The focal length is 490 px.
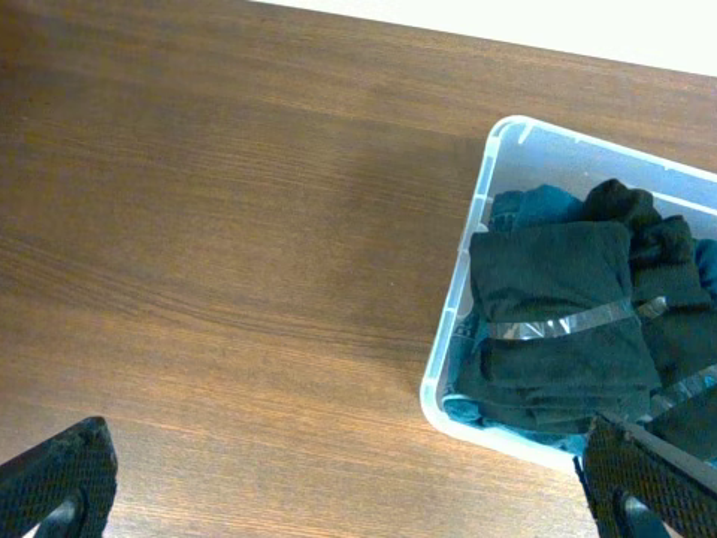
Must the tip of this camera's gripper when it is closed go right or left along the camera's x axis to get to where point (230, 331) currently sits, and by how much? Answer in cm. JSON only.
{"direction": "left", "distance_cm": 13.0}

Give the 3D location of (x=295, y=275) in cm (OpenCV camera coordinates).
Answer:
(-6.8, 0.7, 51.8)

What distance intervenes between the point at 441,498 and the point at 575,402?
0.602 feet

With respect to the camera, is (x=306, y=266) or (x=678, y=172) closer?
(x=678, y=172)

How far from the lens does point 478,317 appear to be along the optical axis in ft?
1.260

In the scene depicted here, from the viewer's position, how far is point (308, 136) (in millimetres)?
565

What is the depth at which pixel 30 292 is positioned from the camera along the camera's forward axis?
506 mm

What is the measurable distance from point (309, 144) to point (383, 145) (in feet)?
0.279

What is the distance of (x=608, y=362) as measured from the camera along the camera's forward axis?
34.0cm

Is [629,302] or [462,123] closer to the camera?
[629,302]

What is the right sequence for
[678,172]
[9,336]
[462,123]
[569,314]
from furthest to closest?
[462,123] → [9,336] → [678,172] → [569,314]

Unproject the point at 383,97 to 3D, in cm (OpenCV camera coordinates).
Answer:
(2.9, -20.5, 58.3)

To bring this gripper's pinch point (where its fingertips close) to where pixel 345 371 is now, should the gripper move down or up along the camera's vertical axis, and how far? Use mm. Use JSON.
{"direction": "down", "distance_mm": 70}

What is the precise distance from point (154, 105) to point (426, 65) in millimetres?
332

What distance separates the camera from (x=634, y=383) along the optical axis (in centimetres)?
34.1

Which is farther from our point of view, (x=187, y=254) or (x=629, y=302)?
(x=187, y=254)

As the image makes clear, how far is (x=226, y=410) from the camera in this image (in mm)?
478

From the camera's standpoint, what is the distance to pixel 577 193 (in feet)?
1.586

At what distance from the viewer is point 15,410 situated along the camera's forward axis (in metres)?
0.473

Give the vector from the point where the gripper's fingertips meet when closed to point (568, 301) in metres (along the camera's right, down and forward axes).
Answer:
(0.153, -0.011, 0.254)

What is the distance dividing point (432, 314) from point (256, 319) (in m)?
0.184

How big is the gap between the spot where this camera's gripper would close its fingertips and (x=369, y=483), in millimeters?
406

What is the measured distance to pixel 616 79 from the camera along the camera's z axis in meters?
0.599

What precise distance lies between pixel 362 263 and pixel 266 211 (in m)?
0.121

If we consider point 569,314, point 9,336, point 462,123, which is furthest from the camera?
point 462,123

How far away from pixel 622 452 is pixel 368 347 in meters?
0.420

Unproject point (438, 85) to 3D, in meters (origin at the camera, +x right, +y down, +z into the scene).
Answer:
(0.097, -0.223, 0.590)
